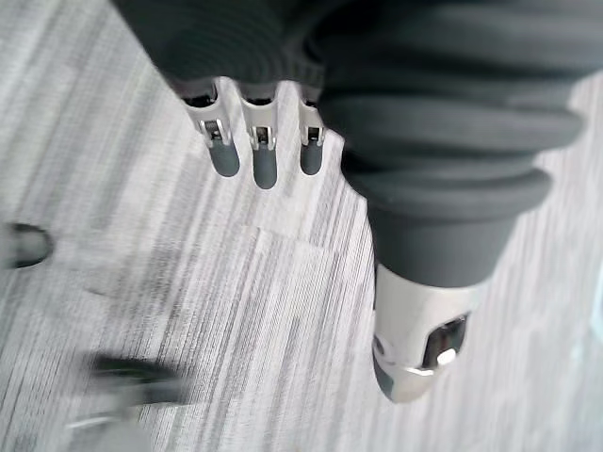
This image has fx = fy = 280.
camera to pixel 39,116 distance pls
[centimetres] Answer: 47.2
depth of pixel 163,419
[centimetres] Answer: 55.2
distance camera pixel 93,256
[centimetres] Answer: 50.1
